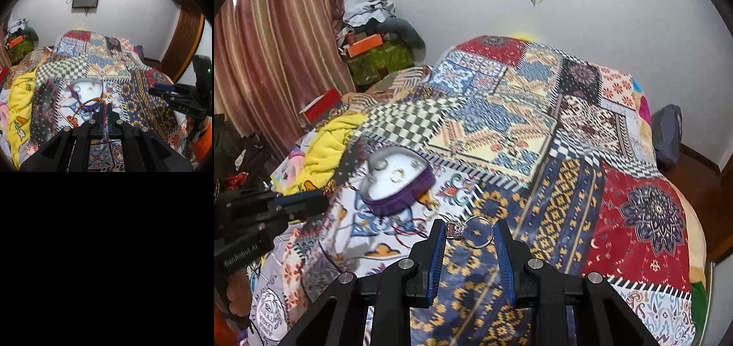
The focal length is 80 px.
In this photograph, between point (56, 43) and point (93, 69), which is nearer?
point (93, 69)

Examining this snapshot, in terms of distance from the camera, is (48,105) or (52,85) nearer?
(48,105)

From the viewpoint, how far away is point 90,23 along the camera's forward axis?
1082mm

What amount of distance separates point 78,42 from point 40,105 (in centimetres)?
55.6

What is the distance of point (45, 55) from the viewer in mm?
683

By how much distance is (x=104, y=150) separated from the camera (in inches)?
5.49

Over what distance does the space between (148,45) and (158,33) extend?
424mm

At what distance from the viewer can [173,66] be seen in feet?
4.407

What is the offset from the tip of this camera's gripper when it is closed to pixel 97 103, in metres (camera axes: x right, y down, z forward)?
(-0.024, 0.011, 0.075)

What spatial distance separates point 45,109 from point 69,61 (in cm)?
21.4

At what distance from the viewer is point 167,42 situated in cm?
147.1

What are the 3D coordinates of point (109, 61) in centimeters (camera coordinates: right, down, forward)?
(1.2, -10.4, 34.9)

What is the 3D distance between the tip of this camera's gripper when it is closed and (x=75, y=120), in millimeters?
103

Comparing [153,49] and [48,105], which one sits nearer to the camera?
[48,105]

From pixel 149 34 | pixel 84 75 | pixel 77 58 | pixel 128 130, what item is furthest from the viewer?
pixel 149 34

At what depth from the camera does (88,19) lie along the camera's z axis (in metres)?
1.007

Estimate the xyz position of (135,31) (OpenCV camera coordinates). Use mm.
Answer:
(580, -1071, 1278)

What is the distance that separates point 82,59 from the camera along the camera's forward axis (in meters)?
0.316

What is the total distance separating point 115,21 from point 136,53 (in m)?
0.878

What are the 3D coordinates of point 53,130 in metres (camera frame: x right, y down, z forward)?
(-0.147, 0.126, 0.165)

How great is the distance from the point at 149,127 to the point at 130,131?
195 mm

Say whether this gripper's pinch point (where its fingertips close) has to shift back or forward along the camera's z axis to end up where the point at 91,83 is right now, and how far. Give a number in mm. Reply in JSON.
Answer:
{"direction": "forward", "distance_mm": 121}

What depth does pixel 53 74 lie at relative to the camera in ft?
0.798

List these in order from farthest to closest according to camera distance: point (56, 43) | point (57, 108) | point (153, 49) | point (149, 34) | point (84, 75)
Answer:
point (153, 49)
point (149, 34)
point (56, 43)
point (84, 75)
point (57, 108)

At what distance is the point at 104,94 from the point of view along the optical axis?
262 mm

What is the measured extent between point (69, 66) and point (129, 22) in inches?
58.87

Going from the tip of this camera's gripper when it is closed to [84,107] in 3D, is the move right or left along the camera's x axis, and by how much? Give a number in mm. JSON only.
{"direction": "left", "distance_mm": 55}
